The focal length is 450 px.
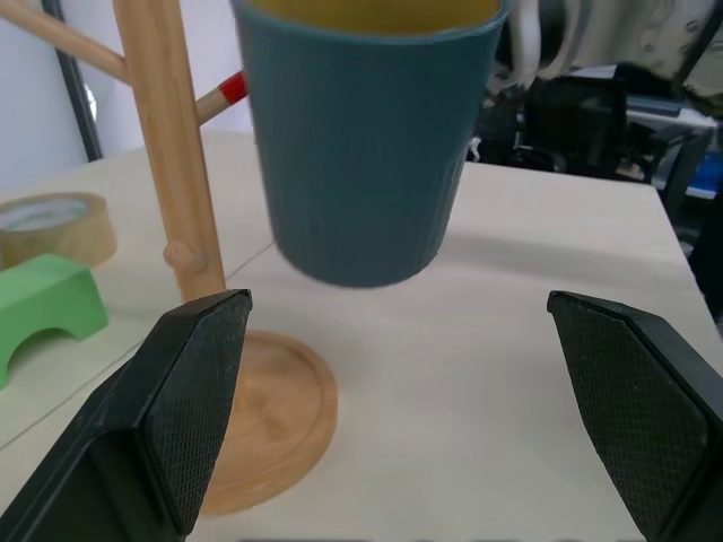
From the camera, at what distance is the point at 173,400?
0.064 m

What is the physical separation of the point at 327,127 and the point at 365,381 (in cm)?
18.4

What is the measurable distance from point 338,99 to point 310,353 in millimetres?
189

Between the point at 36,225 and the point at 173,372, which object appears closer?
the point at 173,372

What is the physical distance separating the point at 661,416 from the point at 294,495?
0.188 meters

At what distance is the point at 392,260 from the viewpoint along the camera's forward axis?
0.551ft

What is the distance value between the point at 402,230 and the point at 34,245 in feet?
1.219

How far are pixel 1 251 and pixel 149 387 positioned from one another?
1.392 feet

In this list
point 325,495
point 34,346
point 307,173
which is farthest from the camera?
point 34,346

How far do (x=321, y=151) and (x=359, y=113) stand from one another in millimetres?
18

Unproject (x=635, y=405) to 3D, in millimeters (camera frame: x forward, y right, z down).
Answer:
(72, 45, 22)

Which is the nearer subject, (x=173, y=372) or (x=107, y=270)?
(x=173, y=372)

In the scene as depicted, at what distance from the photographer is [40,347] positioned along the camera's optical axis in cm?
30.6

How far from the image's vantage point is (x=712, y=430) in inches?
2.27

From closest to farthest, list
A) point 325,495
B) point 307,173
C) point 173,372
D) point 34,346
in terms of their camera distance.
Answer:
point 173,372
point 307,173
point 325,495
point 34,346

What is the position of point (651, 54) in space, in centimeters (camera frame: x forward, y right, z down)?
(23.1, 15.3, -11.5)

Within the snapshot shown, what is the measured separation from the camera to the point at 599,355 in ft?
0.263

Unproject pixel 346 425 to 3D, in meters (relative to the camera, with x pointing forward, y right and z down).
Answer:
(0.249, -0.009, 0.085)

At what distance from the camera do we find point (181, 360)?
0.067 meters

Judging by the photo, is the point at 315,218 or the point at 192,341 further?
the point at 315,218

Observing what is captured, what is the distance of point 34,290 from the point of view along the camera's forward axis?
0.287 meters

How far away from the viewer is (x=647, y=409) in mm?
69

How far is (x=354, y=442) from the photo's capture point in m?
0.239
